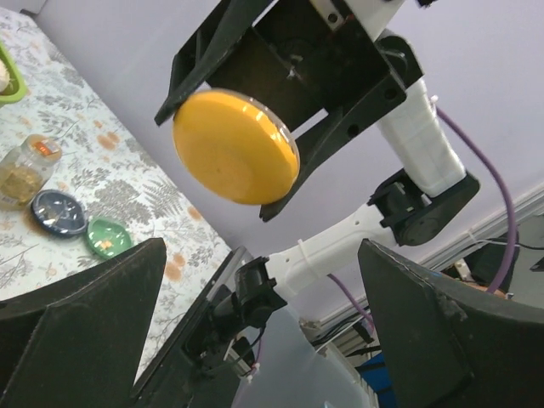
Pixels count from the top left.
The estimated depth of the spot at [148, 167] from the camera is seven hundred forty-four millimetres.
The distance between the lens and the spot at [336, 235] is four hundred ninety-four millimetres.
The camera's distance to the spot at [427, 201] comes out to four hundred fifty-one millimetres.
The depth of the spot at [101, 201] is five hundred fifty-three millimetres.
